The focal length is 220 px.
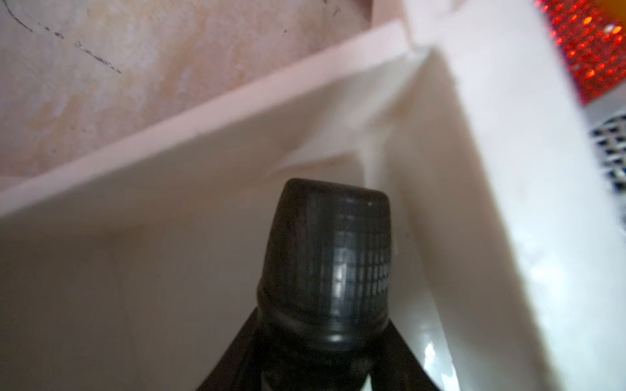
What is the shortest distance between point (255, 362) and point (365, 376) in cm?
3.2

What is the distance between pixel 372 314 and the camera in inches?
2.35

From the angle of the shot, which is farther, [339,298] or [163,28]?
[163,28]

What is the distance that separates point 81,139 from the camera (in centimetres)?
14.0

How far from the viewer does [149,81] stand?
0.425 ft

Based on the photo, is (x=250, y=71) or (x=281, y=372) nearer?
(x=281, y=372)

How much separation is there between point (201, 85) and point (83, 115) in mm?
86

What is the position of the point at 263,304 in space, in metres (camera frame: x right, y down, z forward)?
(-0.015, 0.029, 0.062)

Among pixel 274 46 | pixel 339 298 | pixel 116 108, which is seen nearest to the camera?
pixel 339 298

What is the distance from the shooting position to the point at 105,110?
0.446ft

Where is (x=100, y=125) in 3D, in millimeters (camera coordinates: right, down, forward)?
(-134, -40, 137)

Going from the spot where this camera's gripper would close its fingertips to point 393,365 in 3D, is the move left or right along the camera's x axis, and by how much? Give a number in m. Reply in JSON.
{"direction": "right", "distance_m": 0.020}

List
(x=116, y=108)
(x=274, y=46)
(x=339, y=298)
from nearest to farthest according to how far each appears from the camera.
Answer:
1. (x=339, y=298)
2. (x=274, y=46)
3. (x=116, y=108)

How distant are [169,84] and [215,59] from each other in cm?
3.2

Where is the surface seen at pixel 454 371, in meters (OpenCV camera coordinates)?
(0.062, 0.075, 0.098)

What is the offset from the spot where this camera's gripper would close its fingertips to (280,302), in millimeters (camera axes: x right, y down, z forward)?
(-10, -24, -37)

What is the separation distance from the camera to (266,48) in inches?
4.52

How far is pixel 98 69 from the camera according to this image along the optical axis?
13.7 cm

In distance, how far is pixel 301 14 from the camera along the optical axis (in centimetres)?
11.1

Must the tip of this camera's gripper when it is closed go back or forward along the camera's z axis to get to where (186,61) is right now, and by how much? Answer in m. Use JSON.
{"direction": "forward", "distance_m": 0.029}

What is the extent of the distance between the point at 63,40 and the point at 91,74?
0.033 meters

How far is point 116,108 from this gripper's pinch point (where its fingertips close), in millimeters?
163

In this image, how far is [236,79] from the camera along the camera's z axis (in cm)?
11.8

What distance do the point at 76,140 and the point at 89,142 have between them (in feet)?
0.035

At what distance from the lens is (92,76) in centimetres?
13.8

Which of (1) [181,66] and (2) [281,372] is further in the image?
(1) [181,66]

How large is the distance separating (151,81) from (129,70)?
18 mm
